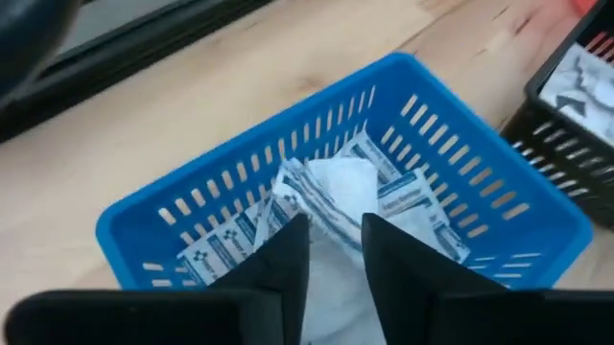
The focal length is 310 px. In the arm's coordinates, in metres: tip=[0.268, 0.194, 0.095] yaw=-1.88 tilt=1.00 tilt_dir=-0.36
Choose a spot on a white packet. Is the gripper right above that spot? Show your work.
White packet: pixel (335, 207)
Where the gripper would land: (326, 265)
Offset right in the picture ≈ 0.002 m
Offset up in the picture ≈ 0.022 m
Picture right, in the arm's axes = (cos(yaw), sin(yaw)) = (cos(-1.88), sin(-1.88)) = (-0.304, -0.953)
Picture up, in the arm's axes = (-sin(yaw), cos(yaw)) = (0.953, -0.304)
Move = offset right × picture right + offset up × picture up = 0.002 × (-0.304, -0.953) + 0.022 × (0.953, -0.304) = (0.020, -0.009) m
Target = tip + move = (0.268, 0.194) + (0.020, -0.009) = (0.288, 0.185) m
Length of the move = √(0.020² + (-0.009)²) = 0.022 m
Lined up (within 0.02 m)? 0.022 ≥ 0.02, so no
